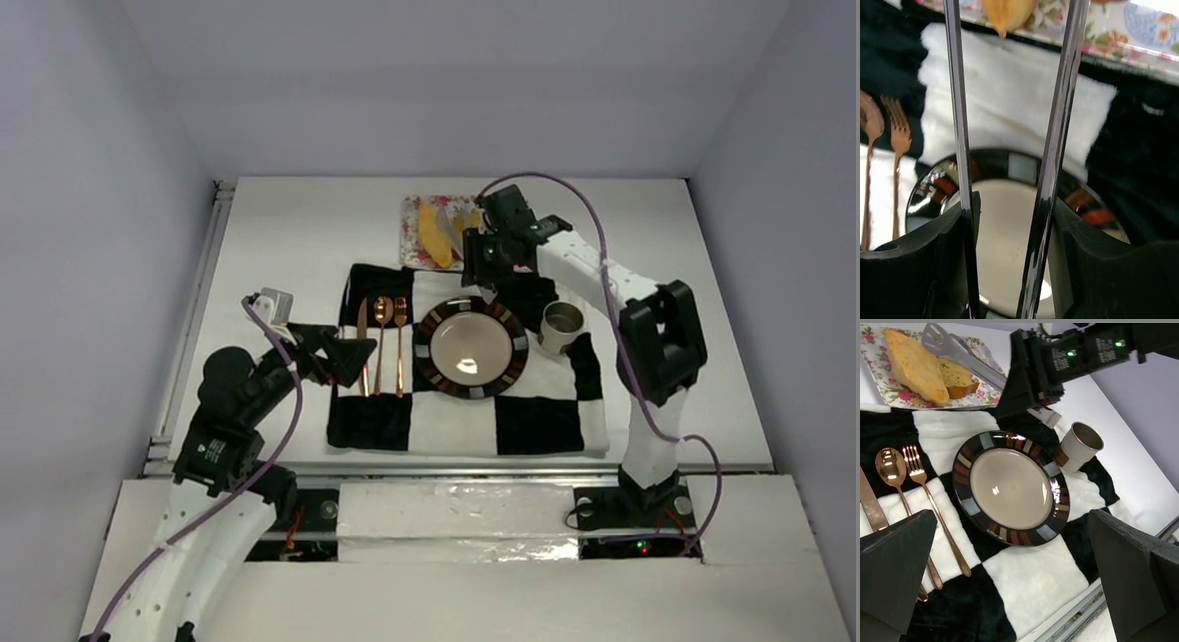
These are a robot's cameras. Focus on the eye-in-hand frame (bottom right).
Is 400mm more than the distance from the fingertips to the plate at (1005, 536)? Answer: Yes.
